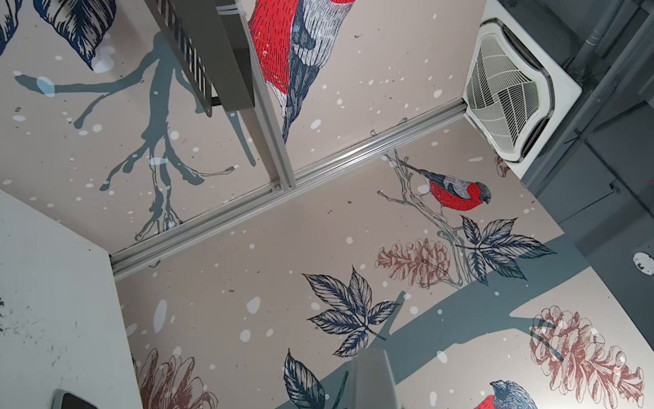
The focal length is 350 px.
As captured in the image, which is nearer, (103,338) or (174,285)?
(103,338)

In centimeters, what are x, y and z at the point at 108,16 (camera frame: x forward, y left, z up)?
(51.4, 27.8, 22.5)

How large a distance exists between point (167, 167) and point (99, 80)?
201 mm

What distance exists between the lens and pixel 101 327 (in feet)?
2.223

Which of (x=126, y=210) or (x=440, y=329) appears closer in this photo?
(x=440, y=329)

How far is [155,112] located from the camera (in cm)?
64.5

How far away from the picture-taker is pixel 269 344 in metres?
0.755

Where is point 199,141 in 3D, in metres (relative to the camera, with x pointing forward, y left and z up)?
(0.730, 0.240, 0.111)

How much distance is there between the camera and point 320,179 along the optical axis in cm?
91.8

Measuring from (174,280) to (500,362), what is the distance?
0.729 meters

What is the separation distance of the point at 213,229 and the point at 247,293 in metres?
0.178

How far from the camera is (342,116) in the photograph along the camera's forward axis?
83.6cm

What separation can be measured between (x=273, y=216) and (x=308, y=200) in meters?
0.091

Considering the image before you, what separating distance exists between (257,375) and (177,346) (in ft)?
0.609

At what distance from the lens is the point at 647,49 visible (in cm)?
155.2

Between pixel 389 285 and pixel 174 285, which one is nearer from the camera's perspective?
pixel 389 285

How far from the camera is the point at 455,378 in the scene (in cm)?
67.0

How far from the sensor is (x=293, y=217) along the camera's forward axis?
2.910 feet

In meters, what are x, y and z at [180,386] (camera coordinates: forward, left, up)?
(0.748, 0.292, -0.346)

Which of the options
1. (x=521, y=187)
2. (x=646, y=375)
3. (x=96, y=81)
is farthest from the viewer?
(x=521, y=187)

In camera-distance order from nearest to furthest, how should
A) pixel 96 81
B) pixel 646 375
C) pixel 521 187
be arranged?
pixel 96 81
pixel 646 375
pixel 521 187

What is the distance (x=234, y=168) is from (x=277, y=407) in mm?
474

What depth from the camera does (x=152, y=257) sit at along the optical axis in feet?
2.879
